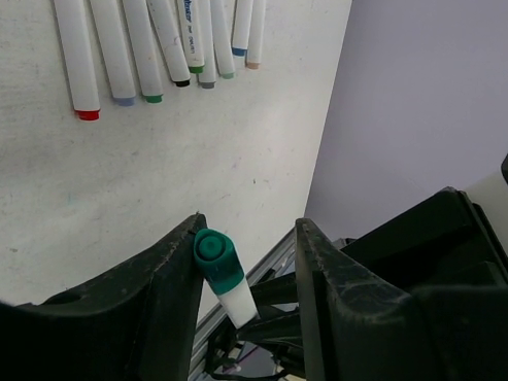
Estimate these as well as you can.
the white pen seen at column 163, row 16 → the green cap seen at column 215, row 255 length (m) = 0.177
the green cap seen at column 215, row 255 measured width (m) = 0.012
front-most of the white pen seen at column 163, row 16, the green cap seen at column 215, row 255 = green cap
